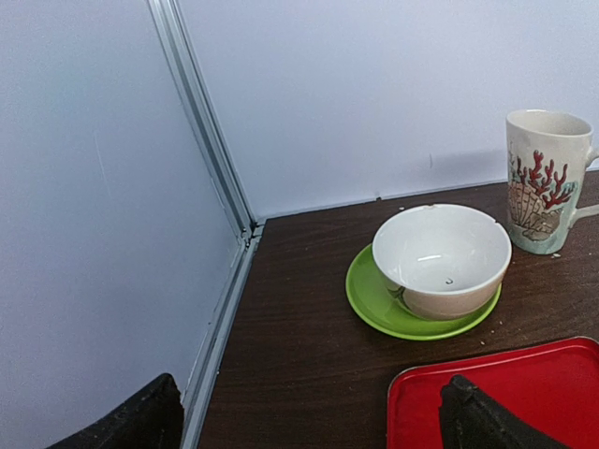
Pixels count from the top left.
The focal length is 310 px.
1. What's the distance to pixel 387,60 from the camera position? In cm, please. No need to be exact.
37 centimetres
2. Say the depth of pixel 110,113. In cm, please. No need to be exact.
25 centimetres
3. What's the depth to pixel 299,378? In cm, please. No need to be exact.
25 centimetres
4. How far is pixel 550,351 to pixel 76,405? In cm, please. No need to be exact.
37 centimetres
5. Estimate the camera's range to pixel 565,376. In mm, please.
171 millimetres
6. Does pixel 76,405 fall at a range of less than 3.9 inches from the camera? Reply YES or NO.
NO
